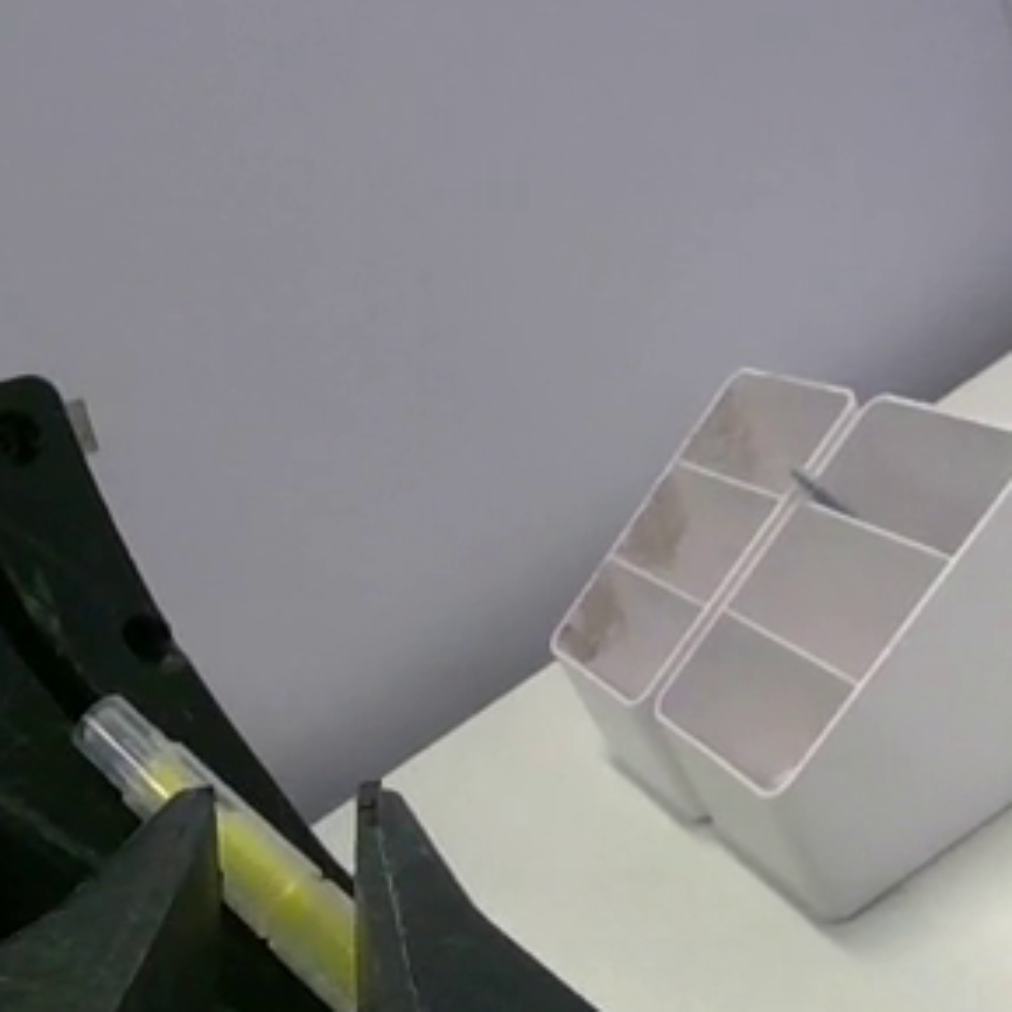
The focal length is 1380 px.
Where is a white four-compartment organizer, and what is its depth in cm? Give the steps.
Location: (719, 649)
Edge pixels: (715, 828), (1009, 432)
Span in the image = √((1009 - 715)² + (828 - 432)²) = 493 px
Real span ≈ 19.4 cm
Distance from the camera = focal length · real span / span in the image = 1380 · 19.4 / 493 = 54.3 cm
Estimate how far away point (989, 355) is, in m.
0.879
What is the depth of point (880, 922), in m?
0.518
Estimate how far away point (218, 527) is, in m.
0.758
